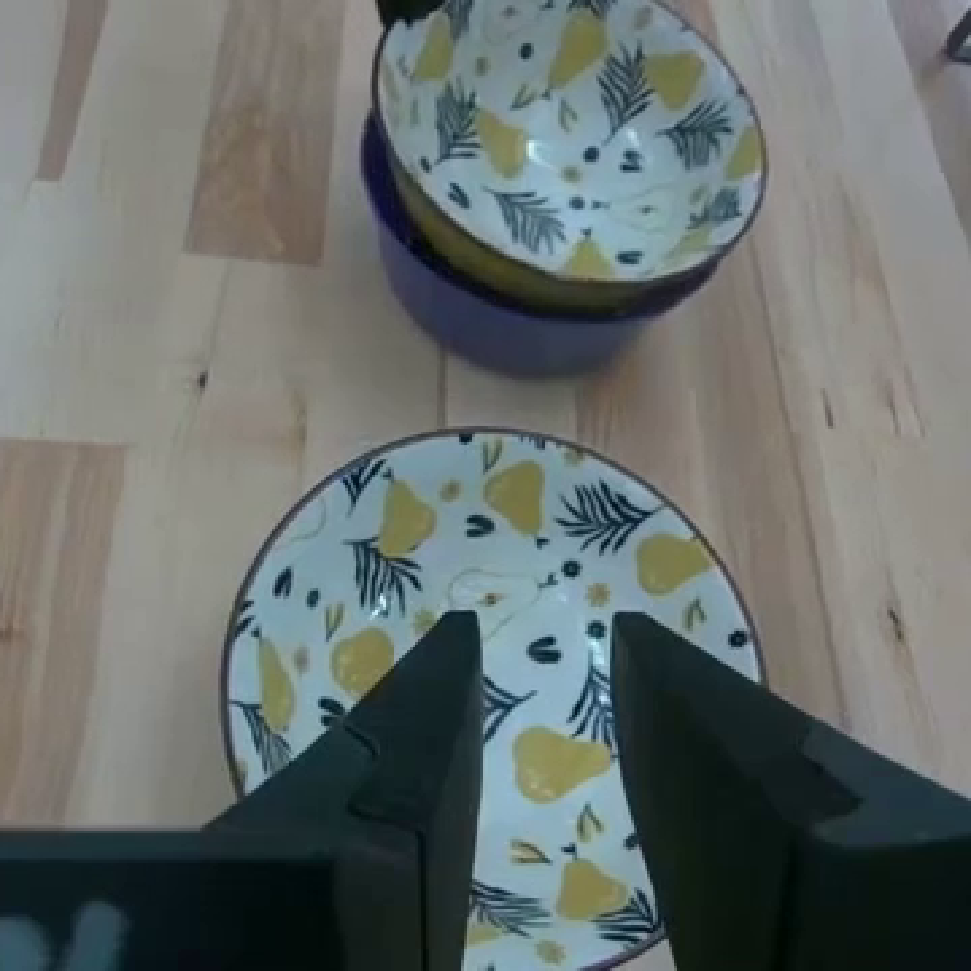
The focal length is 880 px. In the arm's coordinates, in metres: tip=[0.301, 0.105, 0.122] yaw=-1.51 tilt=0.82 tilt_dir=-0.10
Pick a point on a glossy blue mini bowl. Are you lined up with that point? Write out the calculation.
Glossy blue mini bowl: pixel (521, 341)
Going straight down, the gripper lands at: (410, 781)
Error right in the image ~ 0.028 m
Error up in the image ~ 0.130 m
Image right, in the arm's axes = (cos(yaw), sin(yaw)) = (cos(-1.51), sin(-1.51)) = (0.061, -0.998)
Image up, in the arm's axes = (-sin(yaw), cos(yaw)) = (0.998, 0.061)
Move = error right * image right + error up * image up = 0.028 * (0.061, -0.998) + 0.130 * (0.998, 0.061) = (0.131, -0.020) m
Target = tip + move = (0.301, 0.105) + (0.131, -0.020) = (0.432, 0.085) m
Distance to move = sqrt(0.131**2 + (-0.020)**2) = 0.133 m
Lined up (within 0.02 m)? 0.133 >= 0.02, so no
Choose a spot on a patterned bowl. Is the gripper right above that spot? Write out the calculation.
Patterned bowl: pixel (562, 106)
Going straight down, the gripper lands at: (410, 781)
Error right in the image ~ 0.040 m
Error up in the image ~ 0.215 m
Image right, in the arm's axes = (cos(yaw), sin(yaw)) = (cos(-1.51), sin(-1.51)) = (0.061, -0.998)
Image up, in the arm's axes = (-sin(yaw), cos(yaw)) = (0.998, 0.061)
Move = error right * image right + error up * image up = 0.040 * (0.061, -0.998) + 0.215 * (0.998, 0.061) = (0.217, -0.027) m
Target = tip + move = (0.301, 0.105) + (0.217, -0.027) = (0.518, 0.078) m
Distance to move = sqrt(0.217**2 + (-0.027)**2) = 0.219 m
Lined up (within 0.02 m)? 0.219 >= 0.02, so no
